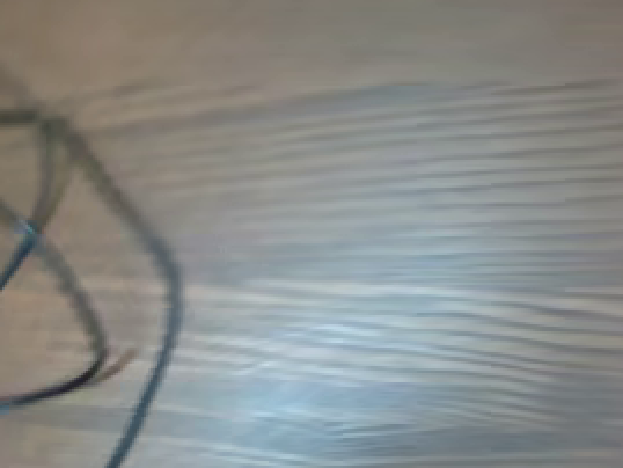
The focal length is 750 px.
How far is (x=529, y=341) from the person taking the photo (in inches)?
15.85

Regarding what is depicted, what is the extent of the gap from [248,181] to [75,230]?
10.5cm

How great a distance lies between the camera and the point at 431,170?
426mm

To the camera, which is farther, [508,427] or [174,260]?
[174,260]

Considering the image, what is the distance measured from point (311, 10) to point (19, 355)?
26.5cm

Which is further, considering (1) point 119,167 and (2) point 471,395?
(1) point 119,167

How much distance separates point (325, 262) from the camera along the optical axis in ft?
1.370

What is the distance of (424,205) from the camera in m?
0.422

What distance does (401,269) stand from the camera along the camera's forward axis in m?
0.414

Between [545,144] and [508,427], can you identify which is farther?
[545,144]

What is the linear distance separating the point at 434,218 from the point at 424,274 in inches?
1.24

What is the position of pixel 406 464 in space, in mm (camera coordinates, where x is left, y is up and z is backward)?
(-48, -117, -393)

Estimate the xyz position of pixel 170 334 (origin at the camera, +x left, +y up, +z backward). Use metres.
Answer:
(0.078, -0.055, -0.414)

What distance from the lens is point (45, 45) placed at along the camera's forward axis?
458 mm

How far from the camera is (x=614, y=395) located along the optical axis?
0.395 metres

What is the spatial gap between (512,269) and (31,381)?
271mm

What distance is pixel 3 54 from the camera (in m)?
0.459

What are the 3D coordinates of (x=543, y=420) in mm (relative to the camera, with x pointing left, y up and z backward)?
(-117, -94, -394)

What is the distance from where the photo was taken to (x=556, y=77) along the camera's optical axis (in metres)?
0.434

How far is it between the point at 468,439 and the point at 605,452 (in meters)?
0.067

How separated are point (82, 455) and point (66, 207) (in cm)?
14.0
